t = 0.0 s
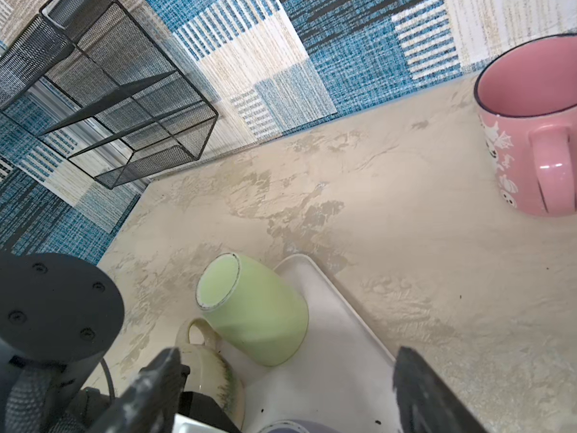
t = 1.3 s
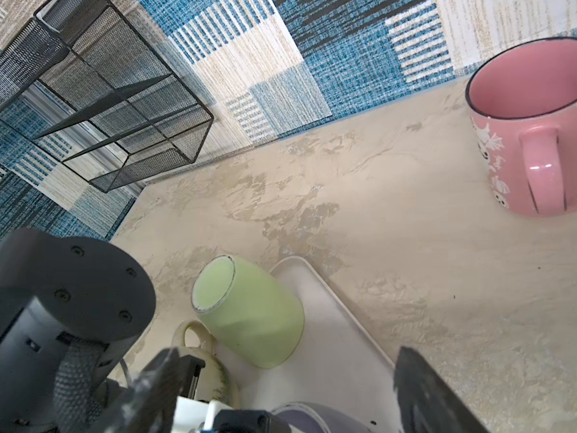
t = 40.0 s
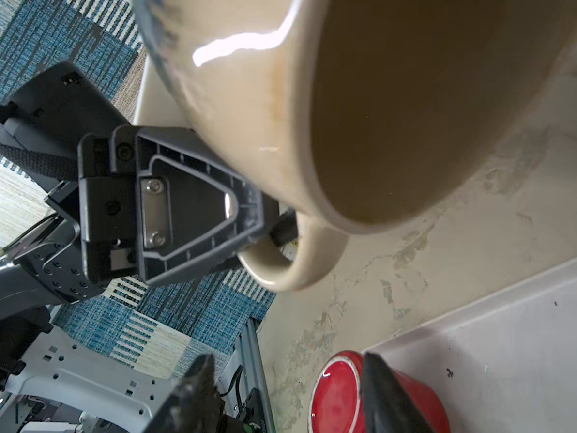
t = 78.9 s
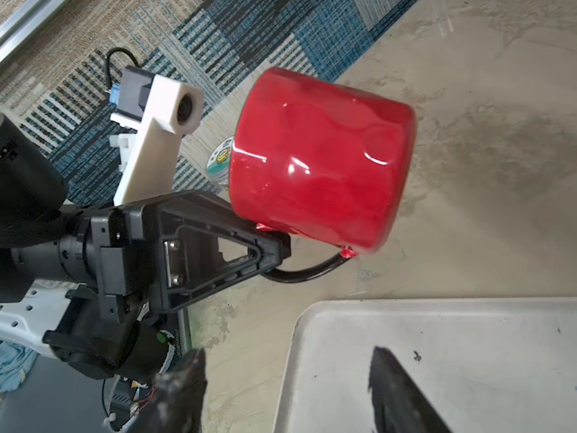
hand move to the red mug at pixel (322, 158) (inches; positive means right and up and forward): (0.7, 1.1, 3.2)
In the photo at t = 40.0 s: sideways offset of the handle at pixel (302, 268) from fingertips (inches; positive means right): 0.2
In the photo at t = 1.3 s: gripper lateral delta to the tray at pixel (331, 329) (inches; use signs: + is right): 1.9
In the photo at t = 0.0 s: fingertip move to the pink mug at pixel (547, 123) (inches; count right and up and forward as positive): (7.0, 0.9, 5.9)
